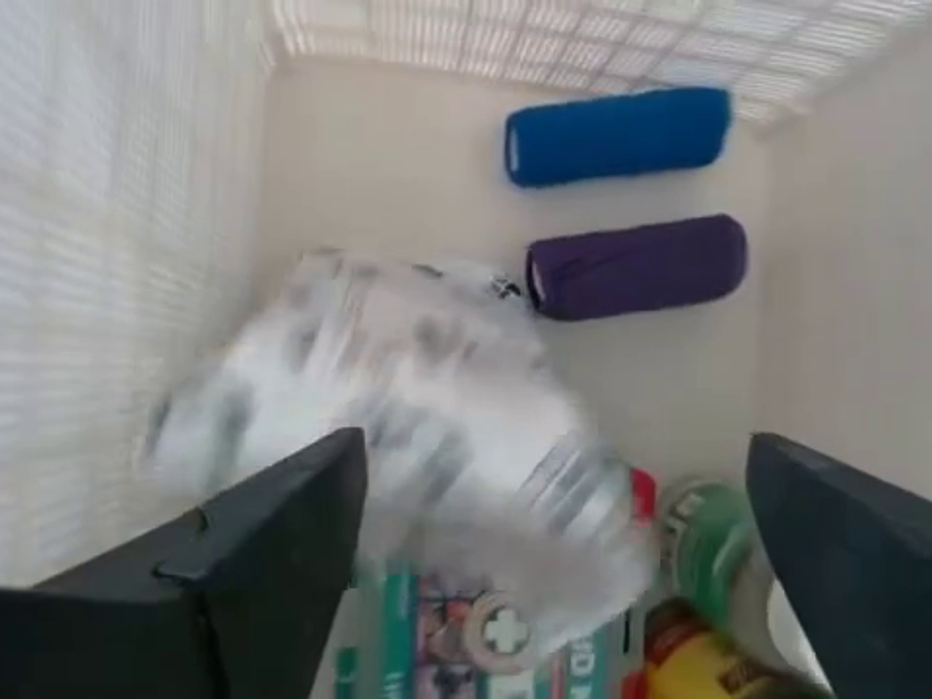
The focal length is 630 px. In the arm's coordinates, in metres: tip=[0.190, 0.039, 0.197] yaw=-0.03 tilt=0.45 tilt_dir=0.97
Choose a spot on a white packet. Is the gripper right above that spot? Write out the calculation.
White packet: pixel (400, 437)
Going straight down, the gripper lands at: (484, 430)
Offset right in the picture: about -0.022 m
Offset up in the picture: about -0.002 m
Picture right, in the arm's axes = (cos(yaw), sin(yaw)) = (cos(-0.03), sin(-0.03)) = (1.000, -0.030)
Picture up, in the arm's axes = (-sin(yaw), cos(yaw)) = (0.030, 1.000)
Move = offset right * picture right + offset up * picture up = -0.022 * (1.000, -0.030) + (-0.002) * (0.030, 1.000) = (-0.022, -0.001) m
Goal = tip + move = (0.190, 0.039) + (-0.022, -0.001) = (0.168, 0.038) m
Distance to move = sqrt((-0.022)^2 + (-0.001)^2) = 0.022 m
Lined up (within 0.02 m)? 0.022 >= 0.02, so no
